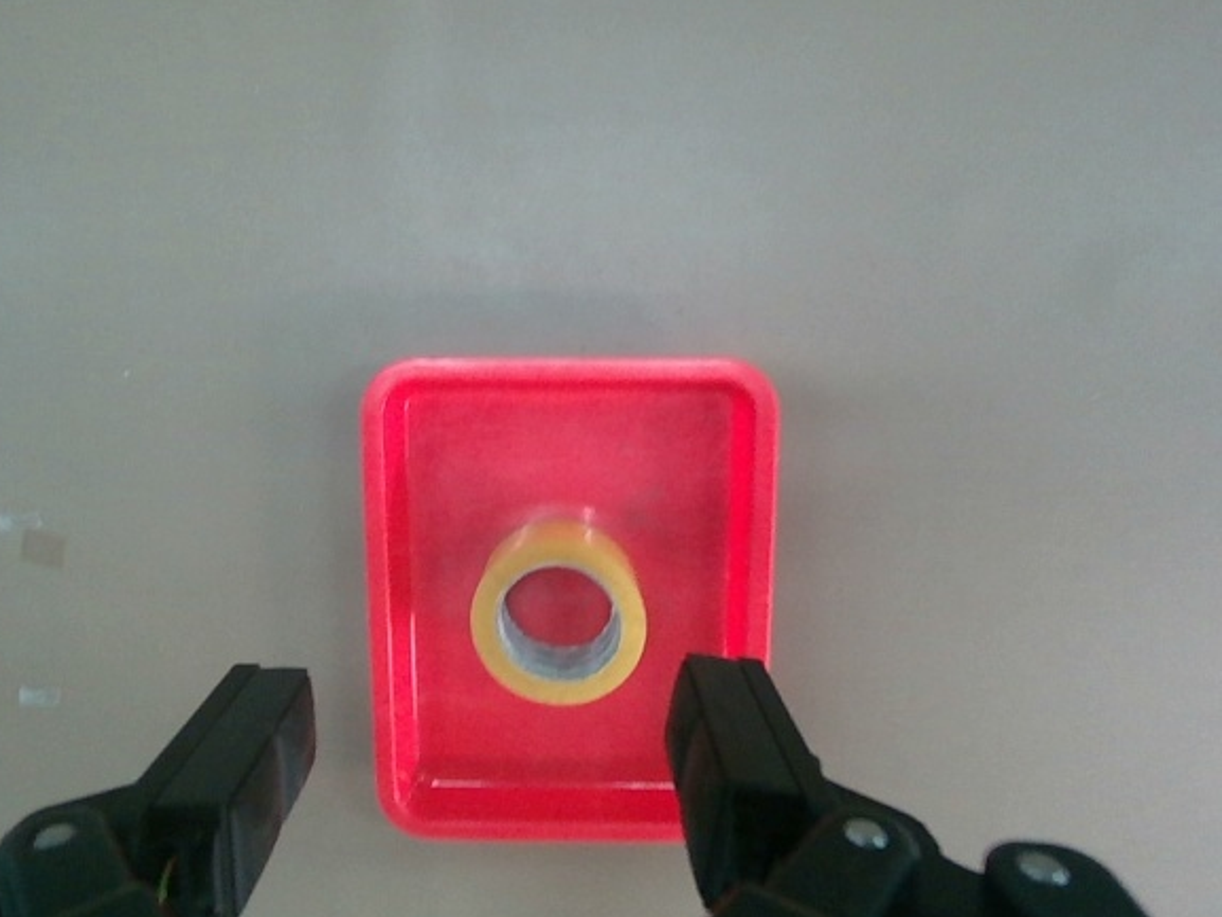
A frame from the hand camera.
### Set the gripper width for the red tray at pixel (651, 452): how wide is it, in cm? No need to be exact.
That'd be about 26 cm.

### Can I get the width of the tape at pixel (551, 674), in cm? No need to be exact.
About 11 cm across.

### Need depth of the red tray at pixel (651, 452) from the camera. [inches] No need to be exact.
Approximately 22 in.

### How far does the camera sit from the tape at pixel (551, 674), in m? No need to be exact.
The depth is 0.53 m.

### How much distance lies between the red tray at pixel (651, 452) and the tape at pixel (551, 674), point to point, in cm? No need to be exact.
About 16 cm.

